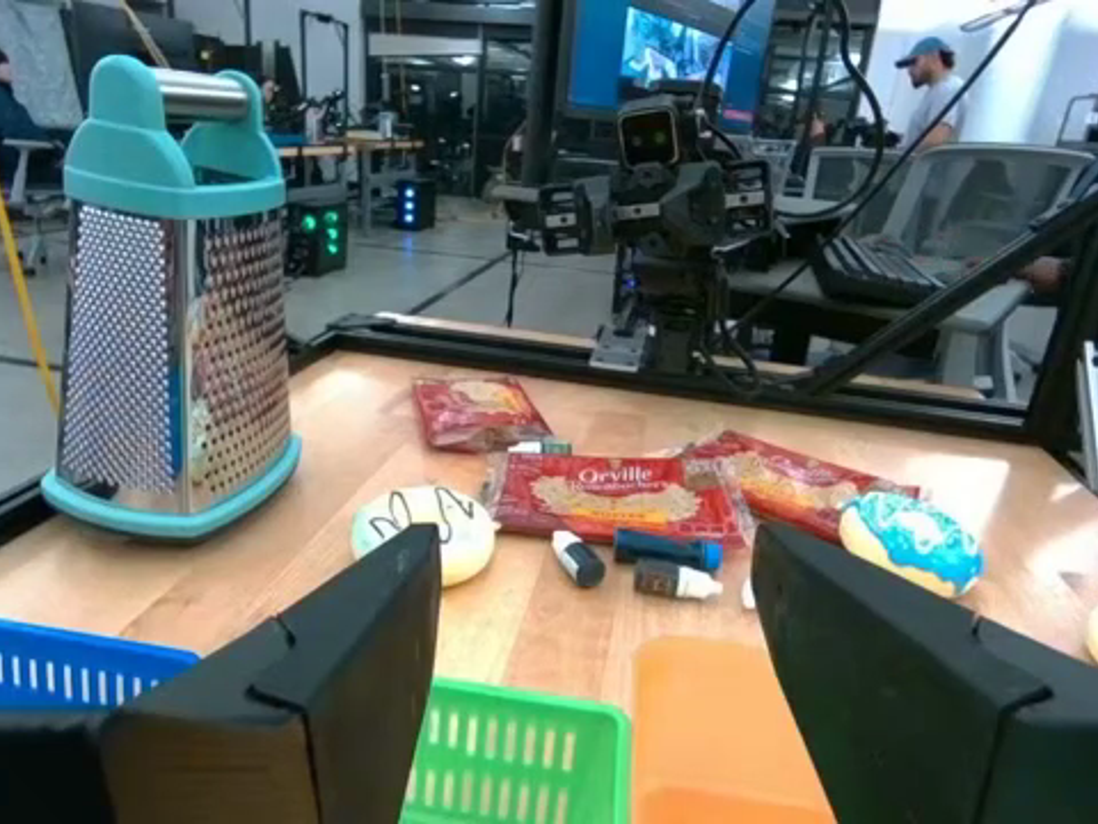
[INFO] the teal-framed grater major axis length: 10 inches
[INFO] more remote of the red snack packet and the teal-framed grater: The red snack packet
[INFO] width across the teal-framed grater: 5 inches
